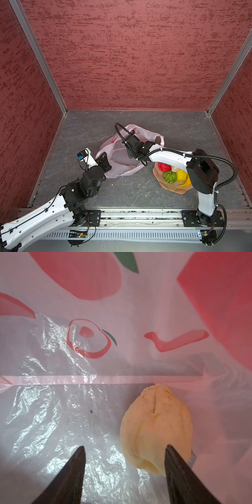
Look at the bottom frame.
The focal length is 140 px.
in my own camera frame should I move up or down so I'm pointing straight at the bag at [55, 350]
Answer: Up
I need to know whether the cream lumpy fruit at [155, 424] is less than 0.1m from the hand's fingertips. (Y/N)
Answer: Y
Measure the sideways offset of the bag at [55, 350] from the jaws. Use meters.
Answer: Left: 0.083m
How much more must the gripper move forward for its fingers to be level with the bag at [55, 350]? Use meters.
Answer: 0.110m
